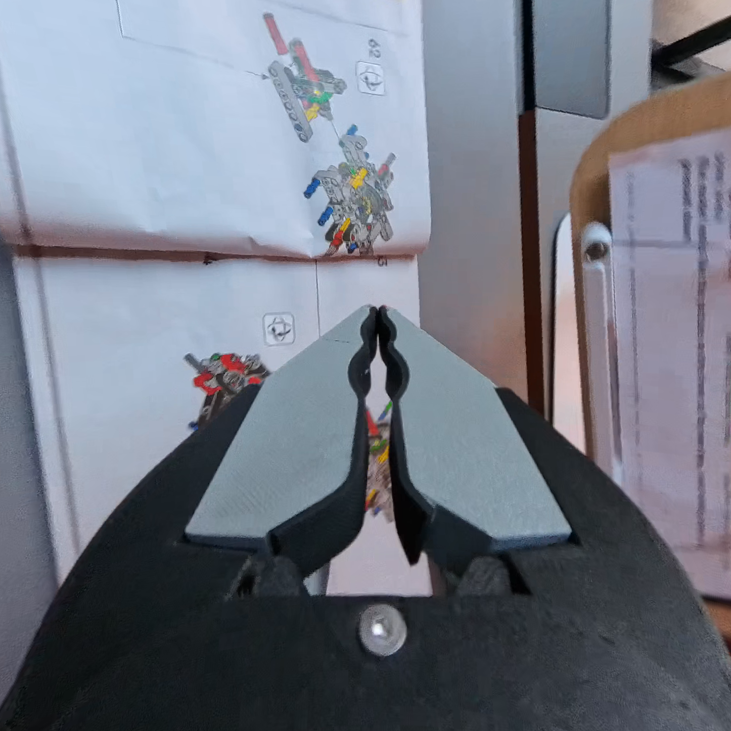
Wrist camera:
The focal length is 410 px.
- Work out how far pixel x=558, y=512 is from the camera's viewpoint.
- 2.7 in.
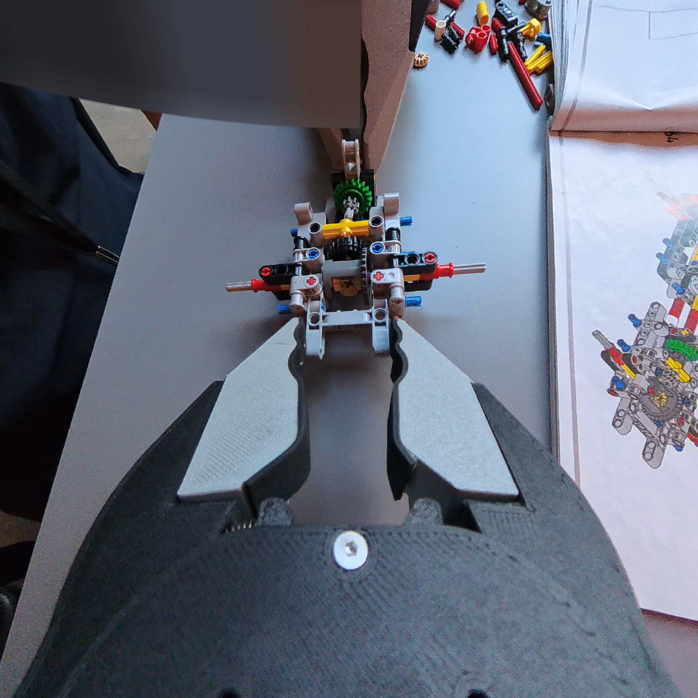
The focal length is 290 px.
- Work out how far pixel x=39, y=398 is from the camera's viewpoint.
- 8.5 in.
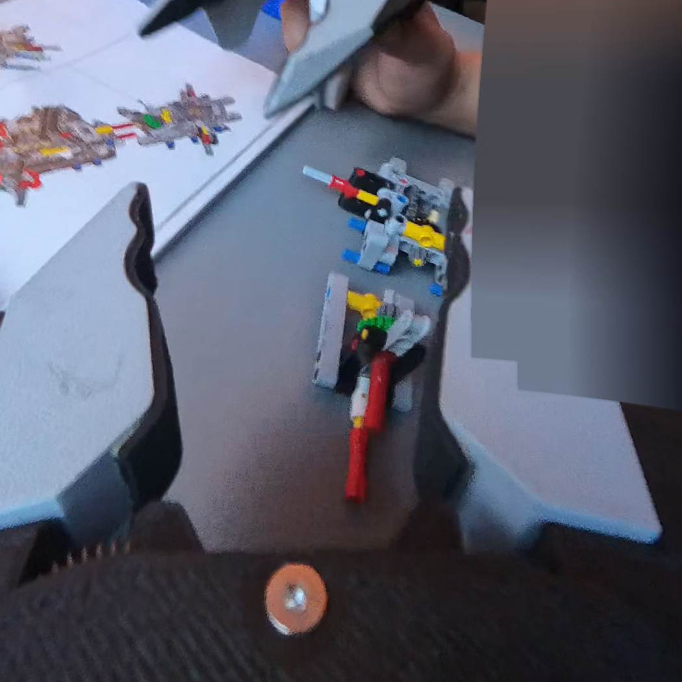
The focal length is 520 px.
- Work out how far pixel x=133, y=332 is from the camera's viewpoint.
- 3.3 in.
